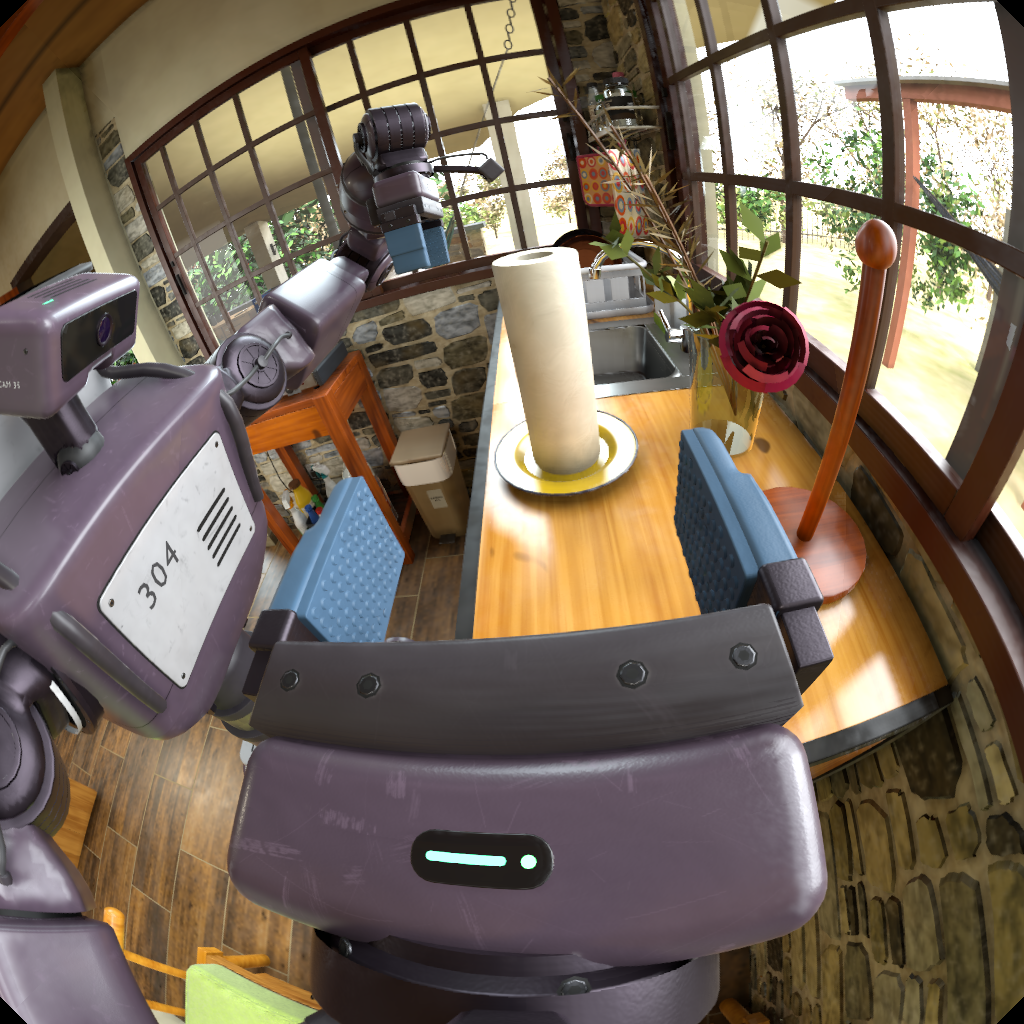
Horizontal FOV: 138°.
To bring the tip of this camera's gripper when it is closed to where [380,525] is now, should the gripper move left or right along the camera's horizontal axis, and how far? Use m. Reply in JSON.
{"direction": "left", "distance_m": 0.047}

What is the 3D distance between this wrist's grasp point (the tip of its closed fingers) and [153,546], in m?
0.30

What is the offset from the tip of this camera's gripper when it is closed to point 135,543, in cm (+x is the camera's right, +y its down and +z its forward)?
(-27.7, 2.7, 9.1)

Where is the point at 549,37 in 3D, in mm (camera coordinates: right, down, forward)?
(114, -1446, 703)

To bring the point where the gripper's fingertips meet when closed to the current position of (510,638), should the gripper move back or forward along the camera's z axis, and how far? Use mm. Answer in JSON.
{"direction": "back", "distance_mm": 63}

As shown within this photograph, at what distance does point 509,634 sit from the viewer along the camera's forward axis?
40.8cm

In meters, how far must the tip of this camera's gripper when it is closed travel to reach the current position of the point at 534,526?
0.38

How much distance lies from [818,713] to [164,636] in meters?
0.56

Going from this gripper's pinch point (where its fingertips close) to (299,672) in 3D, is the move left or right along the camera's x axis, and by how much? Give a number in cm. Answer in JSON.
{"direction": "left", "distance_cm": 4.4}

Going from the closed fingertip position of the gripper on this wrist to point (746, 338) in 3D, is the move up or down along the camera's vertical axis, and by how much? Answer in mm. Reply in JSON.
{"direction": "up", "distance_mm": 145}

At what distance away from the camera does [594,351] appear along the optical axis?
0.94 metres

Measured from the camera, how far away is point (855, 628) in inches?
12.42

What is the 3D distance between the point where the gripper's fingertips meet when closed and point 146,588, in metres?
0.30

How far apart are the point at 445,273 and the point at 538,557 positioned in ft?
4.08

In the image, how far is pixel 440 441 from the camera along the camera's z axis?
1.57m

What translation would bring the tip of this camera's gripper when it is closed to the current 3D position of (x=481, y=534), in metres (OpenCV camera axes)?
(-0.041, 0.031, 0.383)

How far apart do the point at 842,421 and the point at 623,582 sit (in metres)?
0.27

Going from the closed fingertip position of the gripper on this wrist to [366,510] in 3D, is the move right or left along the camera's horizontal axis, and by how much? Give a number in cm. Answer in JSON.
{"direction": "left", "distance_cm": 4.9}

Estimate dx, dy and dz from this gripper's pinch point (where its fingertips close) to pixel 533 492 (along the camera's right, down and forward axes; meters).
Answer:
(0.022, -0.020, 0.390)

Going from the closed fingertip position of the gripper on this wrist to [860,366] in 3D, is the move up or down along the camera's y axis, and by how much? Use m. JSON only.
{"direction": "up", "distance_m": 0.111}
